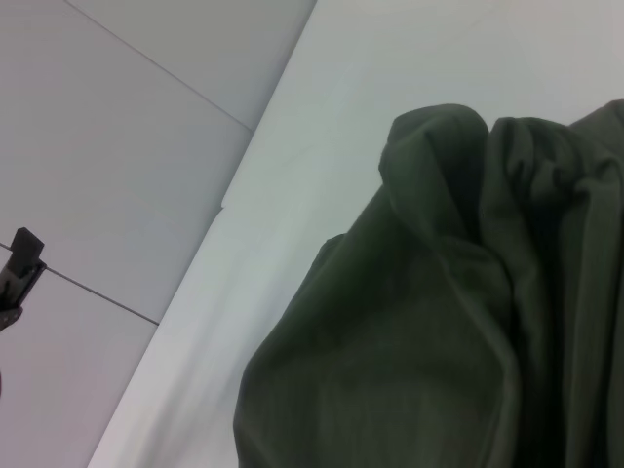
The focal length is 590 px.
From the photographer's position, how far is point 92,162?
90.1 cm

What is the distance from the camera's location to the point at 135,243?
2.977 feet

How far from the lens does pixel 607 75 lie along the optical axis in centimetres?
31.1

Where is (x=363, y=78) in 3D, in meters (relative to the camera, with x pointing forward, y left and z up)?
(0.684, -0.053, 0.182)

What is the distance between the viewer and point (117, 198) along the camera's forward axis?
910 mm

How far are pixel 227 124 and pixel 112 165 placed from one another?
224 mm

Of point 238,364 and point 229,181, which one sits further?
point 229,181

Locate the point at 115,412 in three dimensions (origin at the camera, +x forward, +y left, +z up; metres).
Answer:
(0.823, 0.279, -0.245)

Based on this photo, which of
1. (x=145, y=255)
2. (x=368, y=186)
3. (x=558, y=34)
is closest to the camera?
(x=558, y=34)

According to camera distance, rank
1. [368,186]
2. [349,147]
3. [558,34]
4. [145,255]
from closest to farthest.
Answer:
[558,34], [368,186], [349,147], [145,255]

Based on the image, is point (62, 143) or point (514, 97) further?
point (62, 143)

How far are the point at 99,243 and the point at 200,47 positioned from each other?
1.329 feet

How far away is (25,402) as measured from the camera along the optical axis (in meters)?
0.779

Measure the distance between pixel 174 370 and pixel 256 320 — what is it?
20.0 centimetres

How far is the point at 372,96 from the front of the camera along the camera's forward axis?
0.621 m

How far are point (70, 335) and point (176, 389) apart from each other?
0.258 m

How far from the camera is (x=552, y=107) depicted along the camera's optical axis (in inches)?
13.28

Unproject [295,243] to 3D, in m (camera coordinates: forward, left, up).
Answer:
(0.579, 0.021, -0.007)

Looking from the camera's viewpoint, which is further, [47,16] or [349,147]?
[47,16]

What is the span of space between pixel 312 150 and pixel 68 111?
42.8 centimetres

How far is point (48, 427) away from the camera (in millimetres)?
787

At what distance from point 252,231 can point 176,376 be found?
0.194 metres

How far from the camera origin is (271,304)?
0.543 meters
